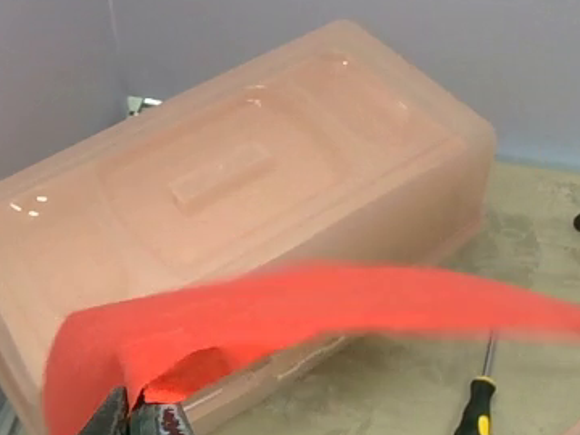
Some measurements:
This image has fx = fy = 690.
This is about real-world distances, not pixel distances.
The vector from the point at (550, 55) to the point at (526, 89) has a length of 4.5cm.
Between the point at (76, 110) and the point at (26, 163), the one that comes first in depth is the point at (26, 163).
Between the point at (219, 147) and the point at (526, 89), the one that comes first in depth is the point at (219, 147).
